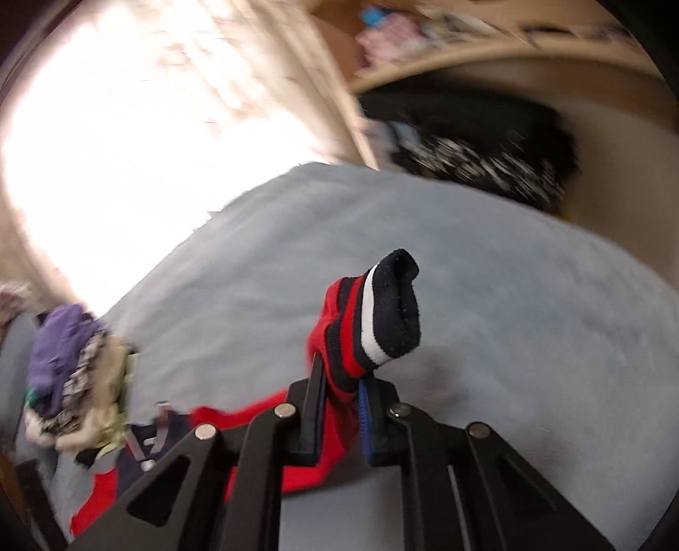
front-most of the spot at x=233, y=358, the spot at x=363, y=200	The spot at x=233, y=358
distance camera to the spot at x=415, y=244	34.3 centimeters
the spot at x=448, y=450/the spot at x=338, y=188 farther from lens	The spot at x=338, y=188
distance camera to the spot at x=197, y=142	89.2 centimeters
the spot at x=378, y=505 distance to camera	14.2 centimeters
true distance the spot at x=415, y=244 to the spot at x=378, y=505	30.9 centimeters
